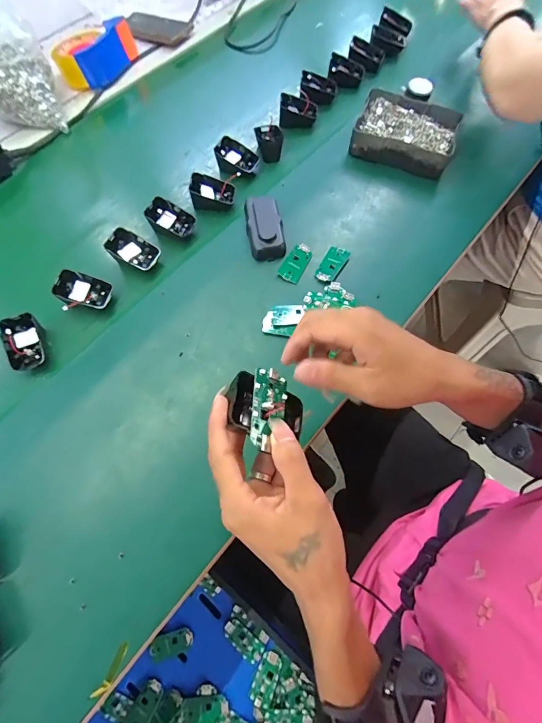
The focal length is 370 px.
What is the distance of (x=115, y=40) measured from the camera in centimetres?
69.6

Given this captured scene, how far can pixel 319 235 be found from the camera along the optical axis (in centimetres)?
54.9

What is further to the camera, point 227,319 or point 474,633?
point 227,319

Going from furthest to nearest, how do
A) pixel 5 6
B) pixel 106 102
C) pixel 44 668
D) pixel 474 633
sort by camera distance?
pixel 106 102
pixel 5 6
pixel 44 668
pixel 474 633

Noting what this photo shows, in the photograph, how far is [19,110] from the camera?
2.085ft

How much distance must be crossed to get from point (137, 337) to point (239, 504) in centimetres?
30.8

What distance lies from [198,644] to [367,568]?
10.83 inches

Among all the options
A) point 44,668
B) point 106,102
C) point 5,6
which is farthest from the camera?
point 106,102

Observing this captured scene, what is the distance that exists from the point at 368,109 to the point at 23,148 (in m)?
0.605

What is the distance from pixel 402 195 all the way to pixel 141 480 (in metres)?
0.571

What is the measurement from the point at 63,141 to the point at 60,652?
2.595 ft

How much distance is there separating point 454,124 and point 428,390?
0.572 m

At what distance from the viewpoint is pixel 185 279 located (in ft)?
1.724

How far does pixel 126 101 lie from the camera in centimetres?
77.4

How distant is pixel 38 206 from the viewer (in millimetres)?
711

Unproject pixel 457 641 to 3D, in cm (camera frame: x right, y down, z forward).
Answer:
(14.1, 21.2, 27.8)

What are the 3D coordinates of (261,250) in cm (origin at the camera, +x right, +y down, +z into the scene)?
(-1.3, -15.9, 52.4)

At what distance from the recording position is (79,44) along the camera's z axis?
2.337ft

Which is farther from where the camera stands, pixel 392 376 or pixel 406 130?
pixel 406 130

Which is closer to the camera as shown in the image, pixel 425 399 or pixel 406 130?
pixel 425 399

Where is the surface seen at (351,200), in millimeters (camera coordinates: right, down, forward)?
(131, -260, 594)

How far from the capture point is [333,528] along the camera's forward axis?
24.5cm

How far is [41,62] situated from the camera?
64.4 centimetres
